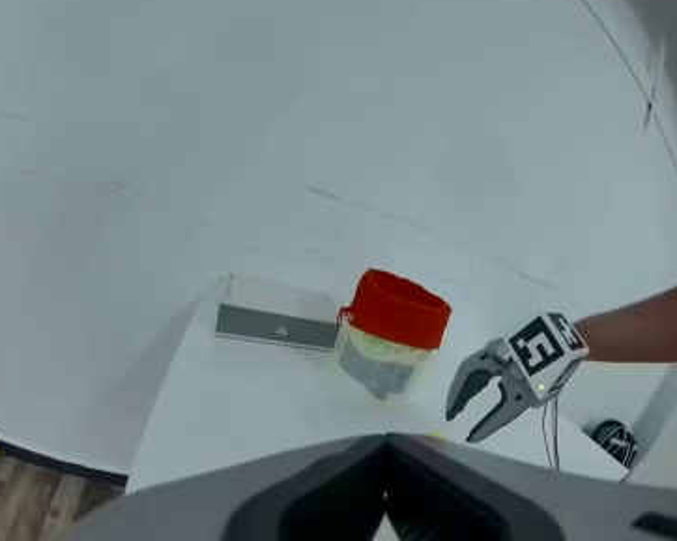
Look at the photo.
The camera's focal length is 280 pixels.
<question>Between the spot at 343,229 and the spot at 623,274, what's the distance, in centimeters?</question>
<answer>My estimate is 141.5 centimeters.</answer>
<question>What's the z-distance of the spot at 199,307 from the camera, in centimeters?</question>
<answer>The spot at 199,307 sits about 57.1 centimeters away.</answer>
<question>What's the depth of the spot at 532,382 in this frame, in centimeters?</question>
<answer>Approximately 25.0 centimeters.</answer>
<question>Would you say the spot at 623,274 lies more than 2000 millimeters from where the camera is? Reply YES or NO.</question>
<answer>NO</answer>
